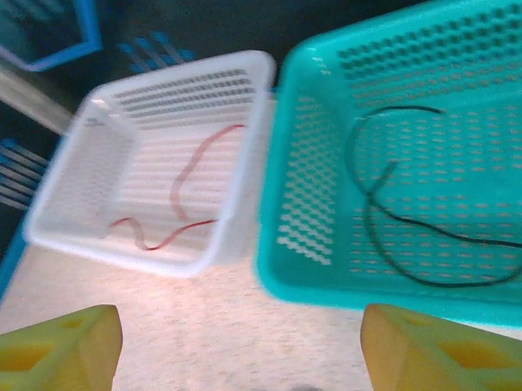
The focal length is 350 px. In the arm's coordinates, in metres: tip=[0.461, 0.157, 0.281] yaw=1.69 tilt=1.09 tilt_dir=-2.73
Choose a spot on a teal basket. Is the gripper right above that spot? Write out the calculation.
Teal basket: at (306, 152)
Spot straight below the gripper: (399, 379)
Gap right in the picture ≈ -0.029 m
Gap up in the picture ≈ 0.196 m
Picture right, in the arm's axes = (cos(yaw), sin(yaw)) = (cos(1.69), sin(1.69)) = (-0.119, 0.993)
Picture up, in the arm's axes = (-sin(yaw), cos(yaw)) = (-0.993, -0.119)
Move = gap right × picture right + gap up × picture up = -0.029 × (-0.119, 0.993) + 0.196 × (-0.993, -0.119) = (-0.191, -0.052) m
Target = tip + move = (0.461, 0.157) + (-0.191, -0.052) = (0.270, 0.105) m
Distance to move = √((-0.191)² + (-0.052)²) = 0.198 m
Lined up (within 0.02 m)? 0.198 ≥ 0.02, so no
